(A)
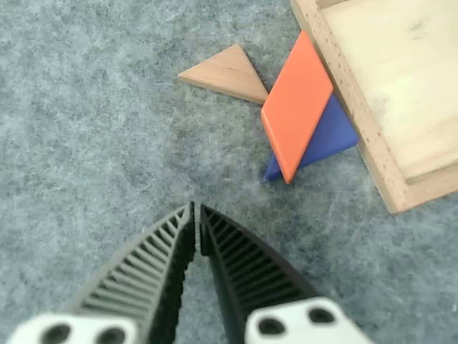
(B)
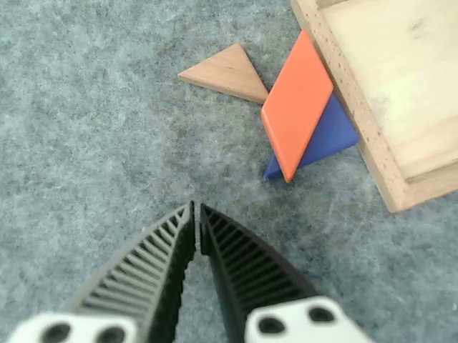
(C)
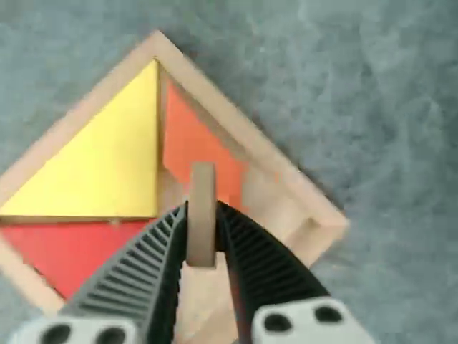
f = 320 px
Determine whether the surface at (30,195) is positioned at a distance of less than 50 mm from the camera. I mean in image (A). No
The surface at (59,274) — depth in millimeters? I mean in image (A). About 132 mm
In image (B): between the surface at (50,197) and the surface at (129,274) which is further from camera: The surface at (50,197)
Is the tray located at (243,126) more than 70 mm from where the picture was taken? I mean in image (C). Yes
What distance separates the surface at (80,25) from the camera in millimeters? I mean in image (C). About 141 mm
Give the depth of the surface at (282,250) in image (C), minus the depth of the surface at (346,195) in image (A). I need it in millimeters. -43 mm
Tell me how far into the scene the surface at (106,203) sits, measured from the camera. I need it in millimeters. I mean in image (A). About 138 mm
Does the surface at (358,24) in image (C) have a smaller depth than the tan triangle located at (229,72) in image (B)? Yes
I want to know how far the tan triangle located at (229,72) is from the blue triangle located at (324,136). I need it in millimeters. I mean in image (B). About 49 mm
